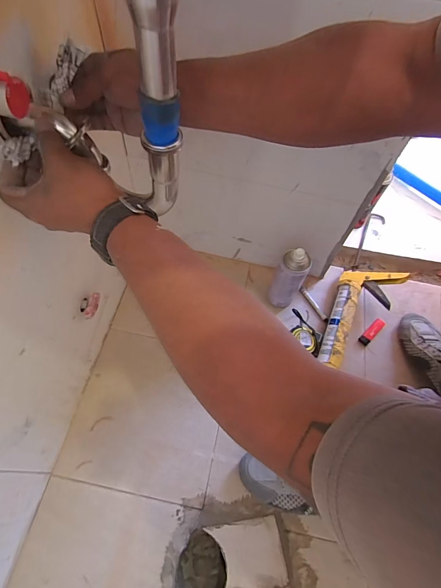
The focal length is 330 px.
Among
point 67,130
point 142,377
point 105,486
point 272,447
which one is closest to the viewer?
point 272,447

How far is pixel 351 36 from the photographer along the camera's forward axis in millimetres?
291

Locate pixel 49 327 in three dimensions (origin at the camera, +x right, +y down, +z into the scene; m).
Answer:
(-0.262, 0.051, 0.500)

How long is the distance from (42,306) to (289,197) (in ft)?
1.54

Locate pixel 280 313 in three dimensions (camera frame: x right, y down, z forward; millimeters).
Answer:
(145, 48, 784)

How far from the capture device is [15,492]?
1.626 feet

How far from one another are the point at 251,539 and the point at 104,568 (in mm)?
251

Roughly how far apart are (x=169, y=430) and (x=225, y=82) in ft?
1.97

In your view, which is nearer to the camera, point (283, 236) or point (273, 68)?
point (273, 68)

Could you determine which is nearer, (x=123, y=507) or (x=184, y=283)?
(x=184, y=283)

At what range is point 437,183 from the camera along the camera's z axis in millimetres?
927

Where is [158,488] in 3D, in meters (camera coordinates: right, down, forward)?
(-0.114, 0.360, 0.604)

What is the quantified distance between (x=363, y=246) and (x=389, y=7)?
1.843 feet

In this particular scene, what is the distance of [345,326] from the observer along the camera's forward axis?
0.72m

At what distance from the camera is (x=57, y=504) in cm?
57.3

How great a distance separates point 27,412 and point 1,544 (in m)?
0.20

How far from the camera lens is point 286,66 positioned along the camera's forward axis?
31.6 centimetres

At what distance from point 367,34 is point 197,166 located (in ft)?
1.26

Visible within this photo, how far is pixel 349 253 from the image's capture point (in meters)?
0.87

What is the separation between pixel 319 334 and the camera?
73.1 centimetres

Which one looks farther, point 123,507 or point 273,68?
point 123,507

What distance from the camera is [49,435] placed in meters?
0.56

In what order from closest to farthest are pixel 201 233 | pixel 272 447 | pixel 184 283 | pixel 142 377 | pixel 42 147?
pixel 272 447
pixel 184 283
pixel 42 147
pixel 142 377
pixel 201 233
